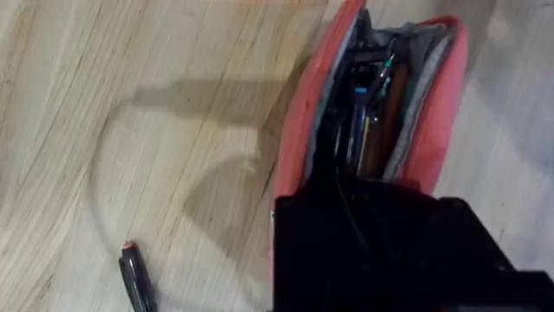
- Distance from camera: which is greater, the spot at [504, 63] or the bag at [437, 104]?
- The spot at [504, 63].
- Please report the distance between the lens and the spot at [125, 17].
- Around 248 millimetres.
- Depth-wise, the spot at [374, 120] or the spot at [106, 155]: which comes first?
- The spot at [374, 120].
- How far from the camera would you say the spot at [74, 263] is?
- Around 251 millimetres.
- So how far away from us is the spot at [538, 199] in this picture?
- Around 280 millimetres.
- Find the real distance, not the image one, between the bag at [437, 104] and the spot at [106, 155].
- Around 245 millimetres.
